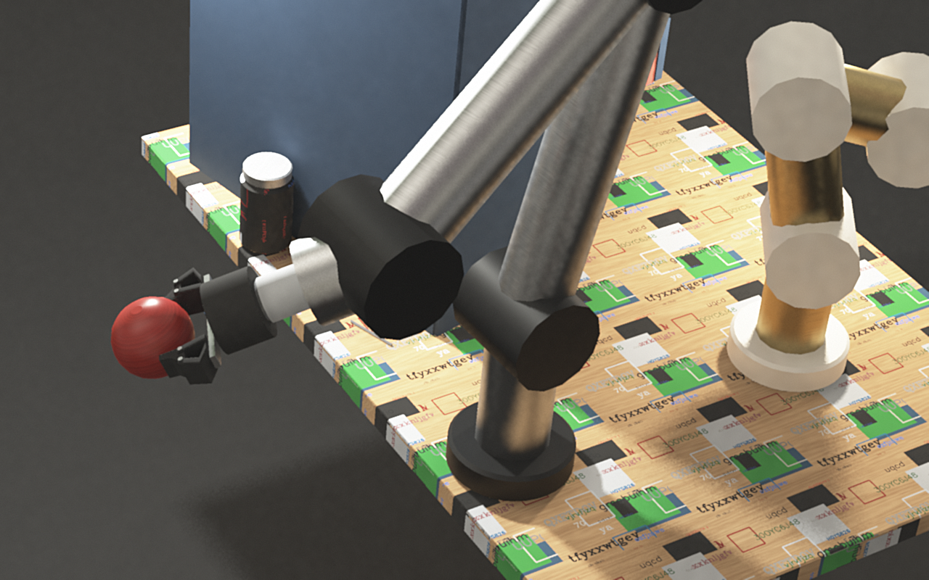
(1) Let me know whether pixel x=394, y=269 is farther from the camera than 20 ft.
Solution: No.
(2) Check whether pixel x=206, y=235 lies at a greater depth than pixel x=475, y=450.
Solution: Yes.
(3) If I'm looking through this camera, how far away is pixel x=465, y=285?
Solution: 7.9 ft.
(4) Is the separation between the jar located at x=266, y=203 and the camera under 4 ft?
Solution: No.
